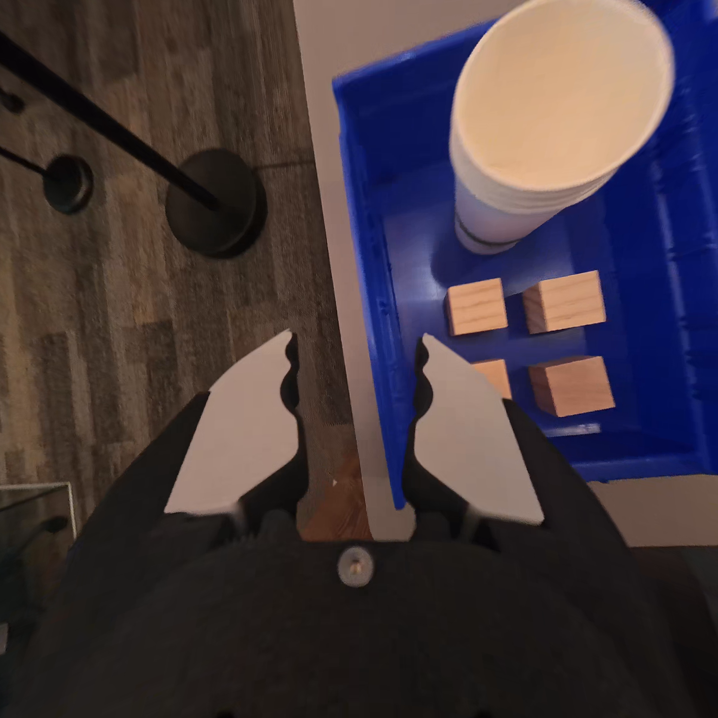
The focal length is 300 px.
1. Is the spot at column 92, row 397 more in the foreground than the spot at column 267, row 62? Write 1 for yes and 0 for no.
0
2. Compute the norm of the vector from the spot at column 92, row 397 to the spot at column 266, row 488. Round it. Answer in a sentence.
In the real scene, the spot at column 92, row 397 and the spot at column 266, row 488 are separated by 169cm, point to point.
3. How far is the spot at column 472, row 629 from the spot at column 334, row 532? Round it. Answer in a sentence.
The distance of the spot at column 472, row 629 from the spot at column 334, row 532 is about 56cm.
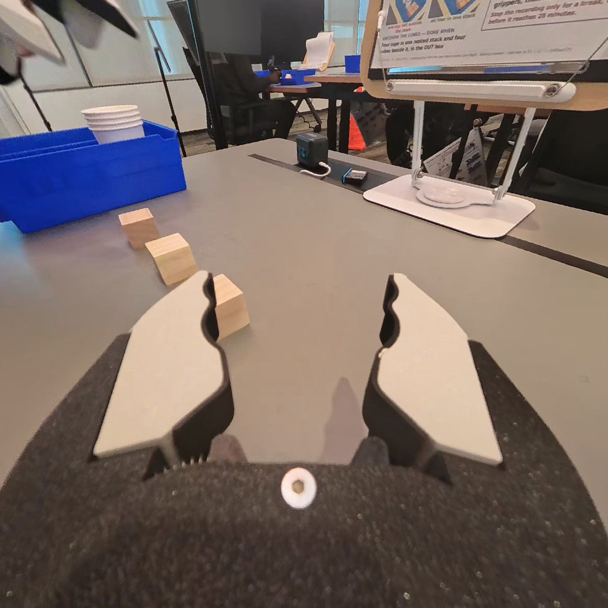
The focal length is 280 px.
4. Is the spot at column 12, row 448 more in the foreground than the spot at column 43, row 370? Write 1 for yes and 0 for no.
1
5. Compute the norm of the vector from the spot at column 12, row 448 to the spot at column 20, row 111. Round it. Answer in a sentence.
In the real scene, the spot at column 12, row 448 and the spot at column 20, row 111 are separated by 506cm, point to point.
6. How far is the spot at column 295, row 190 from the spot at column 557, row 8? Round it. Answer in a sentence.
The distance of the spot at column 295, row 190 from the spot at column 557, row 8 is about 38cm.
